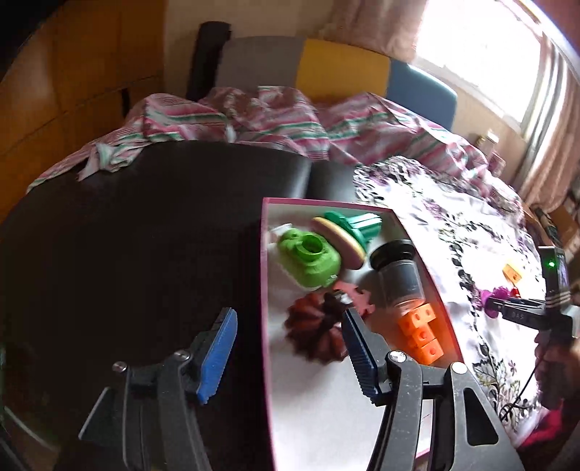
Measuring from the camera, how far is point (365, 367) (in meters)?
0.08

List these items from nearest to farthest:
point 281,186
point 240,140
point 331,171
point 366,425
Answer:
1. point 366,425
2. point 281,186
3. point 331,171
4. point 240,140

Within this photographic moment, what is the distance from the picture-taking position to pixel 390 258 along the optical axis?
0.694 feet

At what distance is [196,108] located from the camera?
0.50m

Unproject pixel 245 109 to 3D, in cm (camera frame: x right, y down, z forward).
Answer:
(-14.0, -47.0, 60.6)

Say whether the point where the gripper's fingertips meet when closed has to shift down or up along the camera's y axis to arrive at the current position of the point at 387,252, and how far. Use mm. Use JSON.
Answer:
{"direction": "up", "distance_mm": 35}

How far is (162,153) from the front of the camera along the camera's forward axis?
407 mm

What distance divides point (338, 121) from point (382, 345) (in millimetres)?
701

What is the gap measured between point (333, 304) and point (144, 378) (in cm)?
12.0

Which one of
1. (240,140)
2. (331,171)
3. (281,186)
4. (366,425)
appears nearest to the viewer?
(366,425)

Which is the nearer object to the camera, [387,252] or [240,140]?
[387,252]

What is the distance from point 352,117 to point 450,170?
34.9 cm

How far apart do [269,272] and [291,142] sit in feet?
1.32

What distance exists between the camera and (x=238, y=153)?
0.42m

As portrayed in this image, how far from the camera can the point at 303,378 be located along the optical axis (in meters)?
0.16

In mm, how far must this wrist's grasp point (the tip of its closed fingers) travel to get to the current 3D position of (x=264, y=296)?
55

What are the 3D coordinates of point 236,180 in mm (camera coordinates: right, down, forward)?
(-87, -123, 354)

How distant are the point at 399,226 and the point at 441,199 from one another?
27.6 centimetres

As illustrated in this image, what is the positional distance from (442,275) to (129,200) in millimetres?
508

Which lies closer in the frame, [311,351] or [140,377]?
[140,377]

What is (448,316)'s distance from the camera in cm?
18.4

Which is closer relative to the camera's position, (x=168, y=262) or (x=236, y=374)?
(x=236, y=374)

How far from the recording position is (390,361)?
0.07 m

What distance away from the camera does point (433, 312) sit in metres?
0.20

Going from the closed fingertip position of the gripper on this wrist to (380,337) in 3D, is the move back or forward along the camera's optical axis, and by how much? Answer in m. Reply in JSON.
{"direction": "back", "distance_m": 0.044}

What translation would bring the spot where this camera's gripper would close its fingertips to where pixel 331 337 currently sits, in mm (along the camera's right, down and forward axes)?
(32, 28, 26)

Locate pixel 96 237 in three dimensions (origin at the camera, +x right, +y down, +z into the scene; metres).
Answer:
(-0.282, -0.023, 0.237)
